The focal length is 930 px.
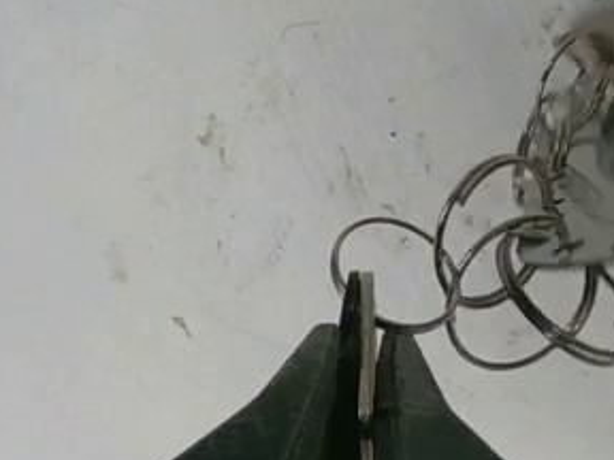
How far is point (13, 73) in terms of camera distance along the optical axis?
391 millimetres

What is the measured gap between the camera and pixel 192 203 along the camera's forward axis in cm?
36.0

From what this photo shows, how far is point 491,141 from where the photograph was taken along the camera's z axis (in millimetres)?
271

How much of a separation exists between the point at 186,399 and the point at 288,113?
6.45 inches

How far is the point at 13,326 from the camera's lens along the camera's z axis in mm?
480

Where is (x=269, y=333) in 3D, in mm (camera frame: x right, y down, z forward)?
(-14, 41, 367)

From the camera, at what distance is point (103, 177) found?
0.39 metres

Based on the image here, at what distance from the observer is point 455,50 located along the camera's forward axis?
26.5 centimetres

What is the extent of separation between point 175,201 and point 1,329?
17.4 centimetres

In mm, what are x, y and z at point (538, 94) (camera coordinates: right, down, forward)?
(63, -37, 247)

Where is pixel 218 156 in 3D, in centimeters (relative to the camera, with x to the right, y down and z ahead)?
(-3.1, -2.7, 34.2)

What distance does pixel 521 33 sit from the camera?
250mm

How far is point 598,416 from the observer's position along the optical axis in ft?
0.95

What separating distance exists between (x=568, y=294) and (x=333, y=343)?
0.530 feet

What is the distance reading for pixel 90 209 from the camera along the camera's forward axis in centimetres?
40.1
